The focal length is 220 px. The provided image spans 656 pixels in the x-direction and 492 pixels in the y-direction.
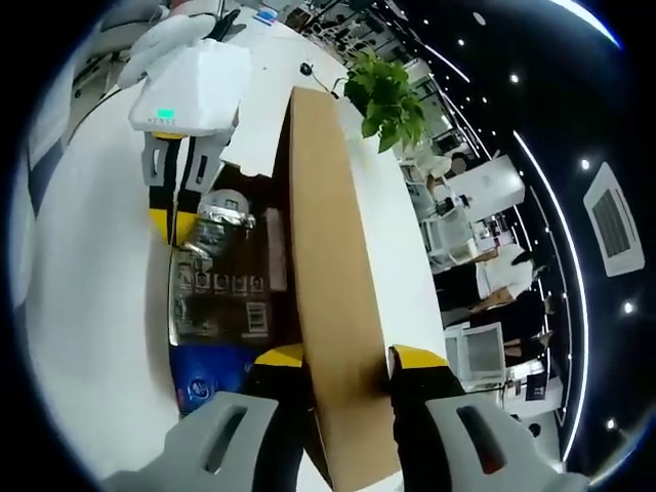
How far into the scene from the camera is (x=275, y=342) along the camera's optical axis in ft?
0.730

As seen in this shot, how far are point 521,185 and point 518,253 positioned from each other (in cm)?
438.9

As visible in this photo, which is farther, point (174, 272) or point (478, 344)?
point (478, 344)

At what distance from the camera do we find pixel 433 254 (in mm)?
2405

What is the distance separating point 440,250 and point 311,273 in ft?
8.393

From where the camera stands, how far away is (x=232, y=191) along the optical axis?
250 mm

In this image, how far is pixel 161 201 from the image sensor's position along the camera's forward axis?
0.139 metres

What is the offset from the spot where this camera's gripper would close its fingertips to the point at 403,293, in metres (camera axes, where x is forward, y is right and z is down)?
(0.506, 0.175, 0.080)

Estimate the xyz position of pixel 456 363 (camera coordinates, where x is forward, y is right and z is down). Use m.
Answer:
(1.342, 0.890, 0.887)

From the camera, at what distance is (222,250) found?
0.215m

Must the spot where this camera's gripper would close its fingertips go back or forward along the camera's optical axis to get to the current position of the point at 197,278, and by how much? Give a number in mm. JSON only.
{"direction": "forward", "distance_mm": 54}

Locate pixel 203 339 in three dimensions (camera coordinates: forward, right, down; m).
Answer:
(0.165, -0.136, 0.088)

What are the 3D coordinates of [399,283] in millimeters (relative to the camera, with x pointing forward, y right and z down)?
(633, 172, 102)

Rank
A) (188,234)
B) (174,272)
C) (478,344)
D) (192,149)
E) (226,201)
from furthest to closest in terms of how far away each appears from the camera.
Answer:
(478,344)
(226,201)
(188,234)
(174,272)
(192,149)

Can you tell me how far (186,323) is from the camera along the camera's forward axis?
0.516 feet

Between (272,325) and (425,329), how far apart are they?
2.037 feet

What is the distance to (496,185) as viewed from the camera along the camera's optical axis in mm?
4454

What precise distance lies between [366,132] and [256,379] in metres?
0.646

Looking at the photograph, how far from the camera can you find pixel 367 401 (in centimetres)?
8.2

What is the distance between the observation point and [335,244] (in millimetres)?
111

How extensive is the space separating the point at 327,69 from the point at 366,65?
749 millimetres

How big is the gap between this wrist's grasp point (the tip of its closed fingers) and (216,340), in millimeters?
149

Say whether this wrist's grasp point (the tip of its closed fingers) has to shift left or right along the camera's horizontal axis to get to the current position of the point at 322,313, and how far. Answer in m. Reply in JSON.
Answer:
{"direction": "left", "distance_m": 0.020}

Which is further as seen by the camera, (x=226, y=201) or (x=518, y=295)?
(x=518, y=295)

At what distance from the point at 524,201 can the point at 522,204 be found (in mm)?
108

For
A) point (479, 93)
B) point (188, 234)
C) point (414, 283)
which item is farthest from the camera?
point (479, 93)
